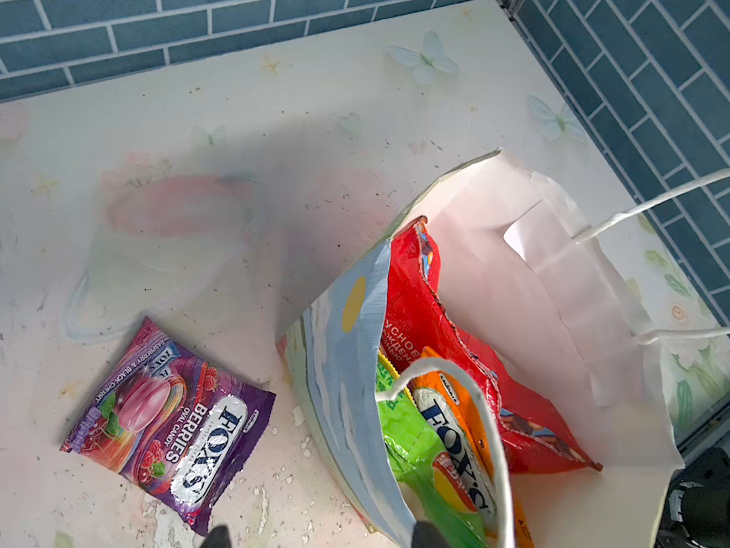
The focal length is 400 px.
(1) Suppose the purple pack @ x=170, y=427 leans over sideways onto the red pack @ x=543, y=449. Which side of the purple pack @ x=170, y=427 should be propped, right or left, camera's view?
Solution: right
(2) If the purple pack @ x=170, y=427 and the red pack @ x=543, y=449 got mixed up and traded places, where would the purple pack @ x=170, y=427 sit relative to the red pack @ x=543, y=449 afterward, left or right?
Solution: right
